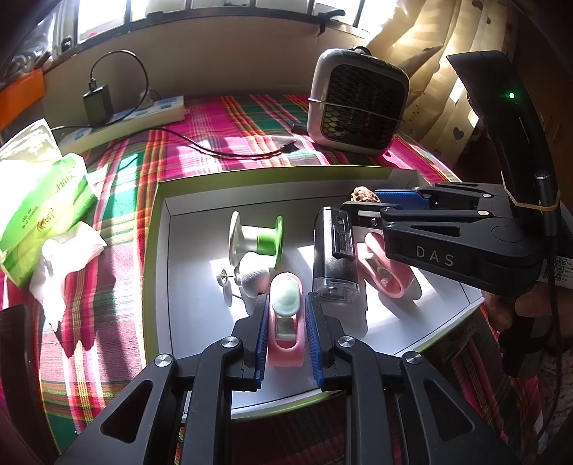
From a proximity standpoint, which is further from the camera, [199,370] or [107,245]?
[107,245]

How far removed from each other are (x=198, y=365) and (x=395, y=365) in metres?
0.070

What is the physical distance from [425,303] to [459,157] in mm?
954

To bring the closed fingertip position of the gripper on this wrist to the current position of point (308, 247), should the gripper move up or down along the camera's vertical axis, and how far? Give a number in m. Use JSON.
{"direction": "up", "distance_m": 0.032}

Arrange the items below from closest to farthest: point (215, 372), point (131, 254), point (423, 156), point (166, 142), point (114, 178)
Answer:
point (215, 372) → point (131, 254) → point (114, 178) → point (166, 142) → point (423, 156)

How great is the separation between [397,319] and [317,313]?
73 mm

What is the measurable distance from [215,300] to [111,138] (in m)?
0.322

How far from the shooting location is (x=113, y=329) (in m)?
0.101

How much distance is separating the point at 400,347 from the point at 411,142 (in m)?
0.401

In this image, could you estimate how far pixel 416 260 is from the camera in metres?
0.086

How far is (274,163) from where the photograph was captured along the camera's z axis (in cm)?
22.0

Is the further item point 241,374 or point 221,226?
point 221,226

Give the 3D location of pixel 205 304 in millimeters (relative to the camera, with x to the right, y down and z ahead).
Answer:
(-48, 37, 122)

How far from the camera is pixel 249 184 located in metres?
0.159

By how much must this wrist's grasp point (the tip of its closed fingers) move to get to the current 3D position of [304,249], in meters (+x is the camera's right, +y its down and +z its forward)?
(0.013, -0.030, 0.027)

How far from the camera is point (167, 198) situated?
142mm

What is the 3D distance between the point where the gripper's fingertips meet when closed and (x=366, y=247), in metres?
0.067

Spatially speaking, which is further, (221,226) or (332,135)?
(332,135)

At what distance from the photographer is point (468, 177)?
0.690 m

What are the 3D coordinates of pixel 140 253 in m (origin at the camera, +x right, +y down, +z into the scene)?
(-0.106, 0.008, 0.136)

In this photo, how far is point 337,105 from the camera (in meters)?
0.206

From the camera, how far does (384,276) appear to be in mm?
139

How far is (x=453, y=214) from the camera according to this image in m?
0.087

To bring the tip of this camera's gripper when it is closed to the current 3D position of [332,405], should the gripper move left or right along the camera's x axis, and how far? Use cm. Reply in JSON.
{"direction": "right", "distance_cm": 2.6}

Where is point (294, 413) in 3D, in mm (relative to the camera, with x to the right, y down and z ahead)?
(4, 92, 93)

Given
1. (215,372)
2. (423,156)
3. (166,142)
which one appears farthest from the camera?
(423,156)

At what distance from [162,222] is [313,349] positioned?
12.5 cm
